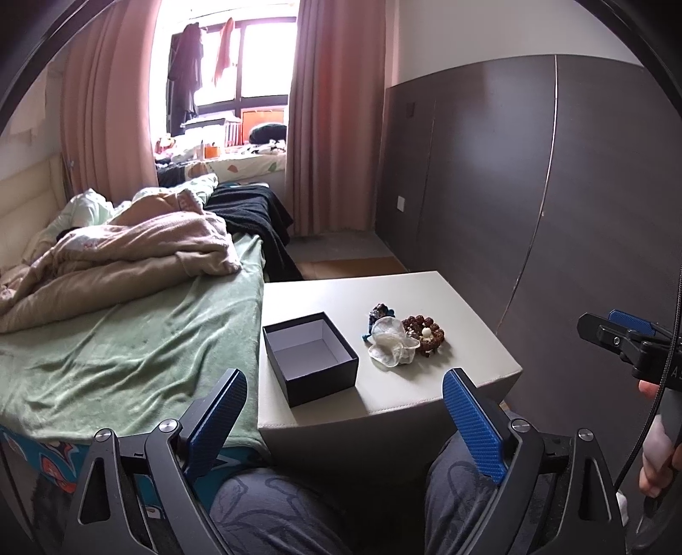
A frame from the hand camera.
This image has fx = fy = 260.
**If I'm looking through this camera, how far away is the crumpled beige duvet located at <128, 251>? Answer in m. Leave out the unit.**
0.512

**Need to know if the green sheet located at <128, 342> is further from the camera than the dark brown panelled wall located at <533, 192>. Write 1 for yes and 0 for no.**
0

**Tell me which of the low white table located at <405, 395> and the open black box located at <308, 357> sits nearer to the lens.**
low white table

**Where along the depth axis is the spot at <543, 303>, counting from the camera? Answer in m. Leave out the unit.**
0.636

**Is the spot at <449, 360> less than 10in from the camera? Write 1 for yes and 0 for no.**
0

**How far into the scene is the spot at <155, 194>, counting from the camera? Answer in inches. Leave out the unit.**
26.4

